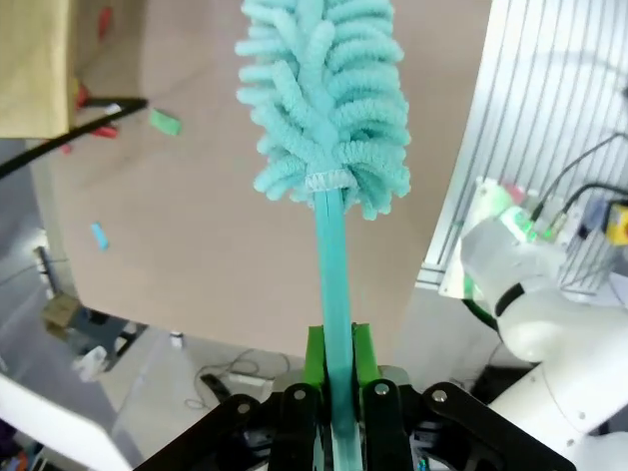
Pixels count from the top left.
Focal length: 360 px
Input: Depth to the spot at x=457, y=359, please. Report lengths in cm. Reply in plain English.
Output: The distance between the lens and the spot at x=457, y=359 is 178.1 centimeters.
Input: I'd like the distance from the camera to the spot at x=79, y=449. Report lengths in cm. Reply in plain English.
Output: The range from the camera to the spot at x=79, y=449 is 114.8 centimeters.
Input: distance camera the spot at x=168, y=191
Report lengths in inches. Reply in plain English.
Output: From the viewpoint of this photo, the spot at x=168, y=191 is 18.7 inches away.
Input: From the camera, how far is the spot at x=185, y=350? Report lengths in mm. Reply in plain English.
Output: The depth of the spot at x=185, y=350 is 1988 millimeters.
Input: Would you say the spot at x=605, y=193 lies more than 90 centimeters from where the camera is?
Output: No
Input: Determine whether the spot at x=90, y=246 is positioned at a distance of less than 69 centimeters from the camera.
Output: Yes
